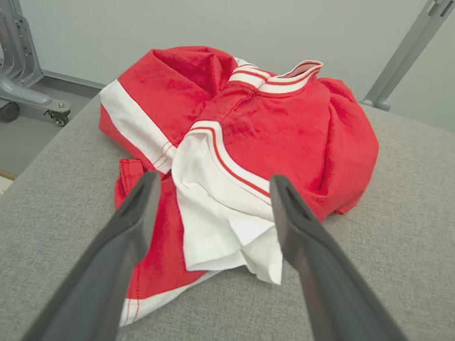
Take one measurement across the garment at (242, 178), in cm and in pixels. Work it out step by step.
Physical size ≈ 23.1 cm
Edge pixels: (114, 189), (374, 167)
Size in pixels = √((374 - 114)² + (189 - 167)²) = 261 px
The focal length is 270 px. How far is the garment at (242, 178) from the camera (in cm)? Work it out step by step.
Distance = focal length × physical size / size in pixels = 270 × 23.1 / 261 = 23.9 cm
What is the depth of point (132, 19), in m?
0.662
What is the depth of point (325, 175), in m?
0.229
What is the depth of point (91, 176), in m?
0.260
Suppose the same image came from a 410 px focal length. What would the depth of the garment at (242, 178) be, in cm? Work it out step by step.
Distance = focal length × physical size / size in pixels = 410 × 23.1 / 261 = 36.3 cm
